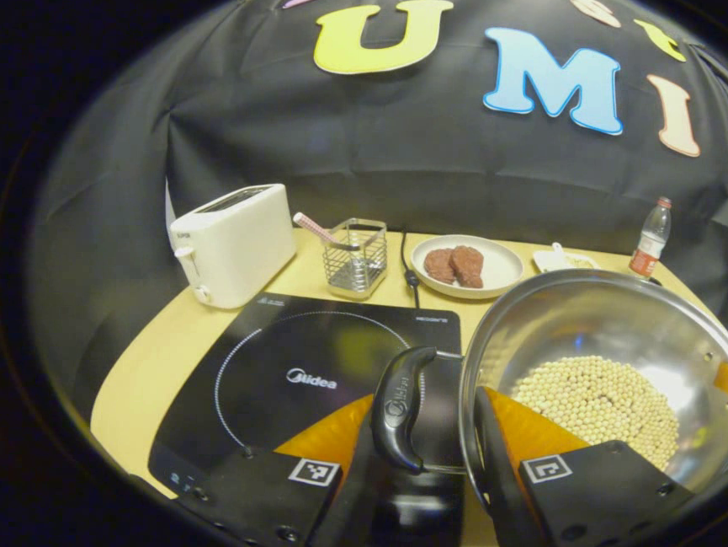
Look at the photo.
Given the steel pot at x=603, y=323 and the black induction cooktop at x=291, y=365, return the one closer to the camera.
It's the steel pot.
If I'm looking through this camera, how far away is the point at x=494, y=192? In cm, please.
Its depth is about 53.8 centimetres.
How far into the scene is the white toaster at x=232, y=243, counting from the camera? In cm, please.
Its depth is about 39.1 centimetres.
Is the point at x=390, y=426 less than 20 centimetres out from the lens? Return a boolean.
True
